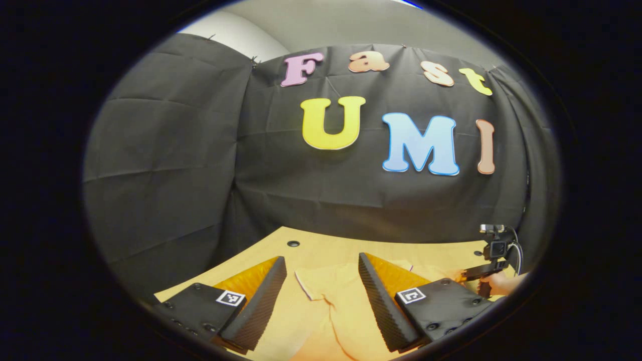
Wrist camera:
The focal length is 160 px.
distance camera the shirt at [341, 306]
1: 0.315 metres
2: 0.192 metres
1
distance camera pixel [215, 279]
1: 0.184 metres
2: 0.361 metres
2
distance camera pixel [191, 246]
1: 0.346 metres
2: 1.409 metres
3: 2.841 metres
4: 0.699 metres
4
